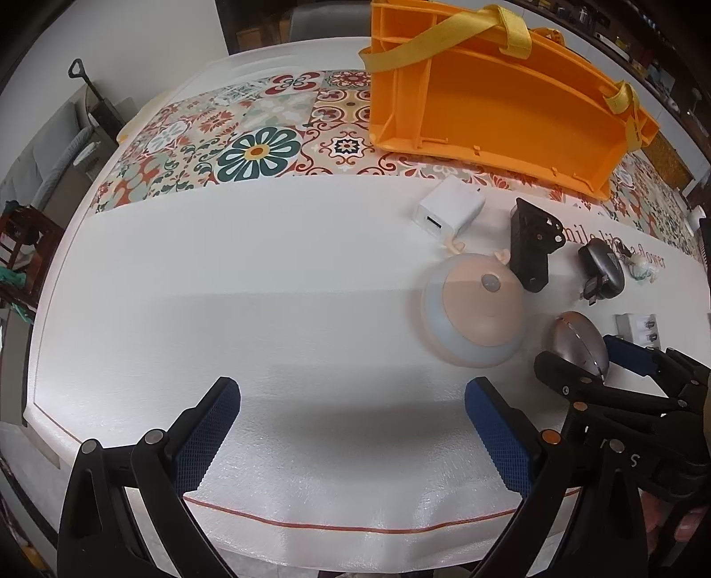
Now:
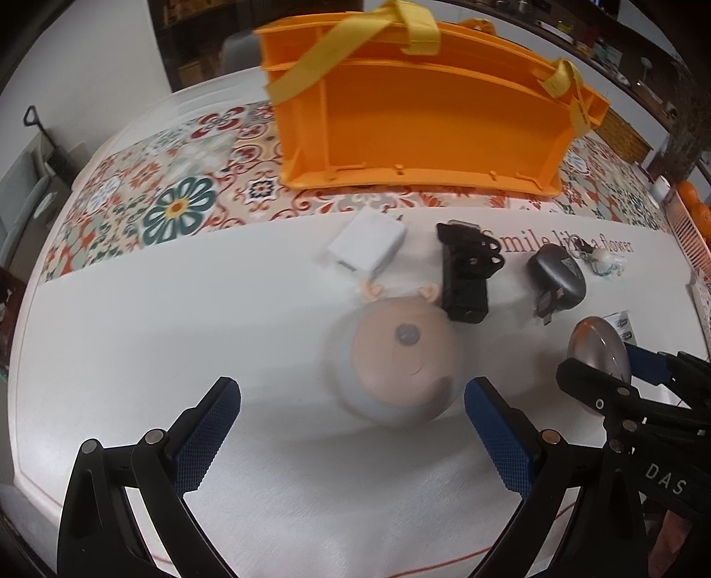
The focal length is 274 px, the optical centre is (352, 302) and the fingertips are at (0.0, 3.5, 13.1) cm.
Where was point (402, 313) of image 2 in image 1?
[485, 265]
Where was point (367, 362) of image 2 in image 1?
[455, 300]
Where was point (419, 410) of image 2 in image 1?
[492, 352]
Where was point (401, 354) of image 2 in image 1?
[484, 298]
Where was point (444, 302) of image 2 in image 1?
[513, 267]
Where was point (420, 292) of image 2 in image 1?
[494, 254]
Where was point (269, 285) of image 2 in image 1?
[358, 229]
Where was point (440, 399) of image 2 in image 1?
[510, 345]
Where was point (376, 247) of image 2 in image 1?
[460, 210]
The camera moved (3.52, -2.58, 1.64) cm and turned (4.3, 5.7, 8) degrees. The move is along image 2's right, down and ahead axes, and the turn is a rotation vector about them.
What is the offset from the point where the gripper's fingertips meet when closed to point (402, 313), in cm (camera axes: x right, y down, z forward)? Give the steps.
Match in image 1: (485, 265)
Lens distortion: too large to triangulate
Depth by eye ≈ 14.0 cm
Right of the camera = (x - centre x) · depth / focal length = (402 - 352) · 14.0 / 274 = 2.6 cm
Down from the camera = (y - centre y) · depth / focal length = (313 - 302) · 14.0 / 274 = 0.6 cm
Offset = (right, down, depth) - fingertips = (2.6, 0.6, 14.0) - (0.0, 3.5, 13.1) = (2.6, -2.9, 0.9) cm
Between the fingers? no
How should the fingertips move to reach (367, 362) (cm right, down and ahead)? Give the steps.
Match in image 1: (455, 300)
Lens distortion: too large to triangulate
Depth by eye ≈ 12.9 cm
Right of the camera = (x - centre x) · depth / focal length = (367 - 352) · 12.9 / 274 = 0.7 cm
Down from the camera = (y - centre y) · depth / focal length = (362 - 302) · 12.9 / 274 = 2.8 cm
Offset = (right, down, depth) - fingertips = (0.7, 2.8, 12.9) - (0.0, 3.5, 13.1) = (0.7, -0.7, -0.2) cm
Between the fingers? yes
